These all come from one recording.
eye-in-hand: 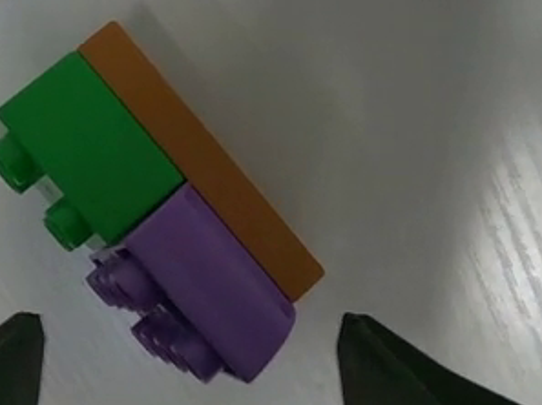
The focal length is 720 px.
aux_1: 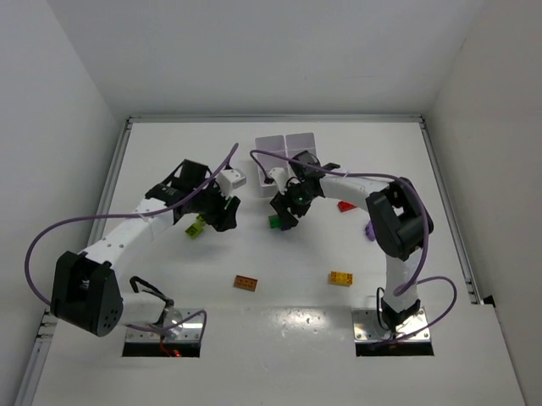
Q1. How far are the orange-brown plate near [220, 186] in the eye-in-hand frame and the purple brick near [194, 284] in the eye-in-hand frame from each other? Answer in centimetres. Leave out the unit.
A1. 2.3

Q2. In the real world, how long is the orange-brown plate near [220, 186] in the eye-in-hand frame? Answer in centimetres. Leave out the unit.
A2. 6.2

